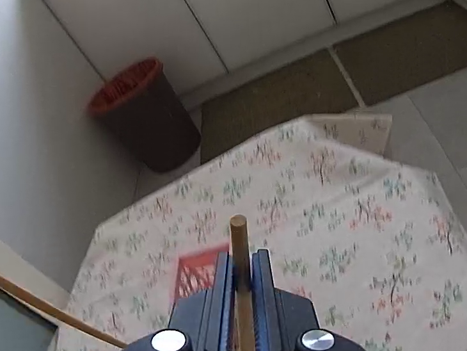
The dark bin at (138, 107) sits 1.067 meters from the camera.
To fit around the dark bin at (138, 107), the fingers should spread 0.222 meters.
